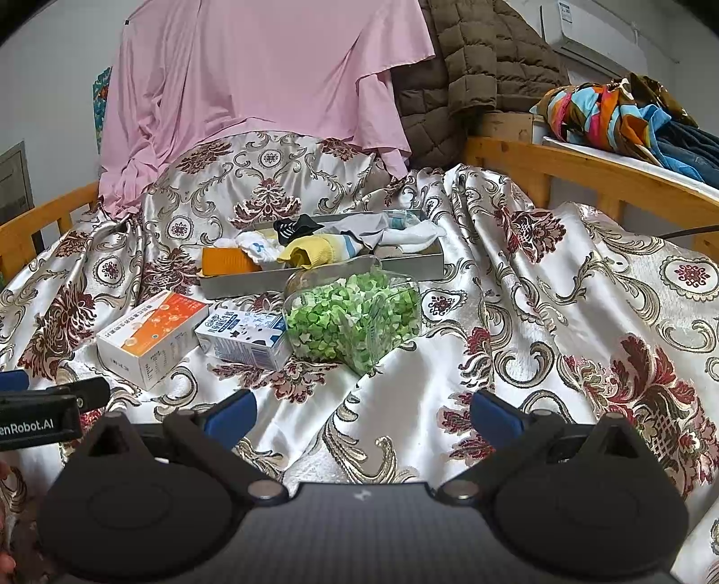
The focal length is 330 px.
Compute the norm of the vector from the brown quilted jacket at pixel <472, 72> to the grey tray at pixel <405, 263>. I need it in centimetres.
Answer:
roughly 60.0 cm
Distance of the milk carton at pixel <245, 335> from the lens? I need it in centimetres.
Answer:
roughly 34.3 cm
Give the depth of the brown quilted jacket at pixel <472, 72> relative to the camera. I need it in centimetres.
Answer:
roughly 62.6 cm
Distance from the orange cloth at pixel <227, 261> to the milk carton at pixel <245, 335>? I need it in centimetres.
Answer:
roughly 16.5 cm
quick check: the orange cloth at pixel <227, 261> or the orange-white box at pixel <151, 333> closer to cam?
Answer:
the orange-white box
The yellow sock at pixel <315, 252> or pixel <313, 441>, farther from camera?
Answer:
the yellow sock at pixel <315, 252>
